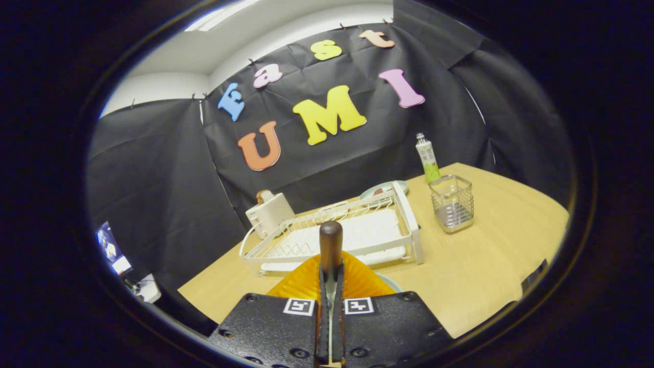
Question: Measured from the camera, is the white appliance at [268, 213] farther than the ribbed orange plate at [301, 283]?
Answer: Yes.

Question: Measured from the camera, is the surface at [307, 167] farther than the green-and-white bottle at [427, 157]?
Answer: Yes.

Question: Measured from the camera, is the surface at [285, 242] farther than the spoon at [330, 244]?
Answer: Yes.

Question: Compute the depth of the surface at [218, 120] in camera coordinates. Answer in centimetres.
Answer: 97.4 cm.

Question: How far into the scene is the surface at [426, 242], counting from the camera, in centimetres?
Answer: 28.0 cm.

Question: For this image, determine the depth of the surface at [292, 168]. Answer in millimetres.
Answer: 956 mm.

